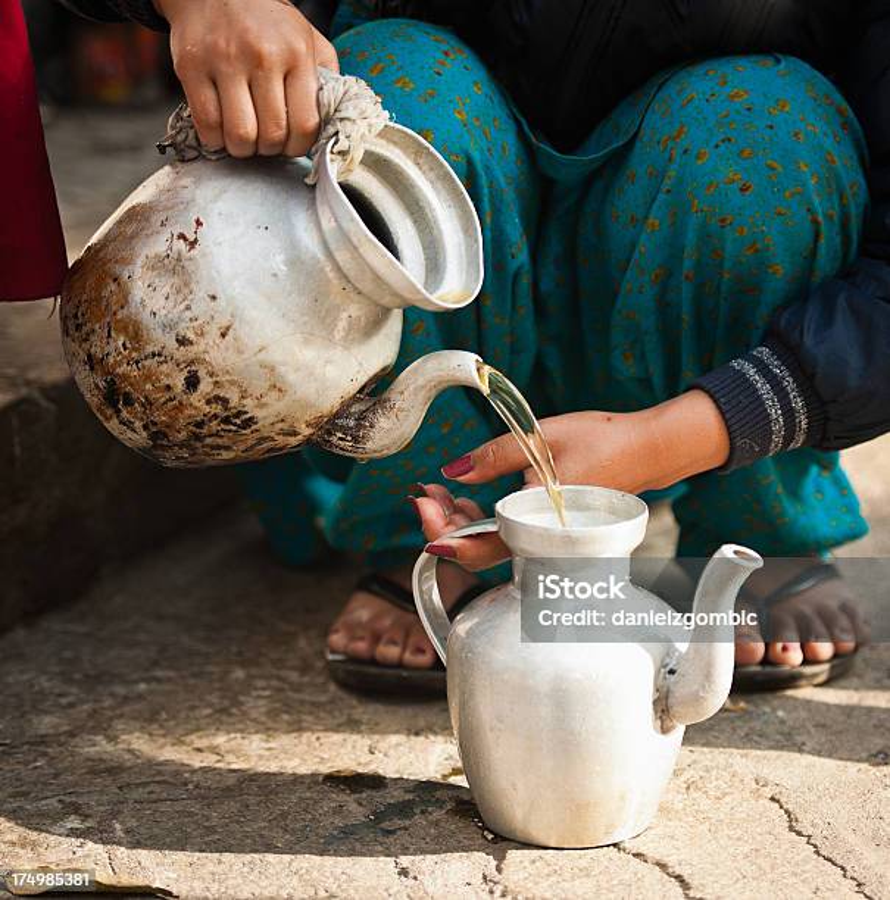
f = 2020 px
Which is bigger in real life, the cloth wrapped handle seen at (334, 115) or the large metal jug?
That would be the large metal jug.
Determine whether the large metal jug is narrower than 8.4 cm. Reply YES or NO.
NO
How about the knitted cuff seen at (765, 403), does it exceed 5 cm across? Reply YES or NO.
YES
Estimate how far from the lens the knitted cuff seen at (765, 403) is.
Close to 121.8 cm.
